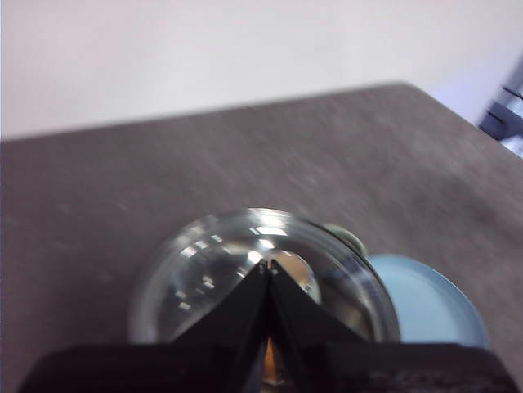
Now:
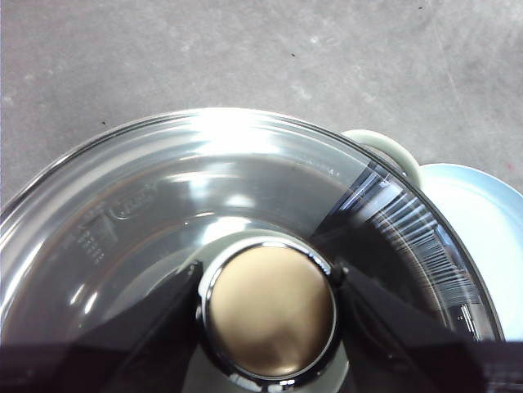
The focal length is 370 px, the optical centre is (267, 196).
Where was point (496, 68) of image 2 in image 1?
[437, 202]
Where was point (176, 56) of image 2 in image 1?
[225, 185]
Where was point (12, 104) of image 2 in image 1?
[125, 208]
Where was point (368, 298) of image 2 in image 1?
on the gripper
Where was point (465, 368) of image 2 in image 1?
on the gripper
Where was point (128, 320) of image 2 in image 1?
on the gripper
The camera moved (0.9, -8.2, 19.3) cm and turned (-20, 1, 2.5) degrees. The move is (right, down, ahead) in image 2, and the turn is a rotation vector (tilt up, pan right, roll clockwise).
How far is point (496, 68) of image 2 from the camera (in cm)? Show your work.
Same point in image 1: (437, 202)
Lens distortion: small
Without the rotation = (437, 202) rotated by (20, -1, -2.5) degrees = (436, 61)
Disparity in x = 436 − 496 = -60 px
Pixels from centre = 436 − 267 = 169 px
Depth = (focal length × move right − pixels from centre × move ahead) / disparity = (370 × 0.9 − 169 × 19.3) / (-60) = (333 − 3261.7) / (-60) = -2928.7 / (-60) = 48.8 cm
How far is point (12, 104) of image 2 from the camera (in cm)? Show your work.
Same point in image 1: (125, 208)
Lens distortion: small
Without the rotation = (125, 208) rotated by (20, -1, -2.5) degrees = (108, 81)
Disparity in x = 108 − 12 = 96 px
Pixels from centre = 108 − 267 = -159 px
Depth = (focal length × move right − pixels from centre × move ahead) / disparity = (370 × 0.9 − (-159) × 19.3) / 96 = (333 − (-3068.7)) / 96 = 3401.7 / 96 = 35.4 cm
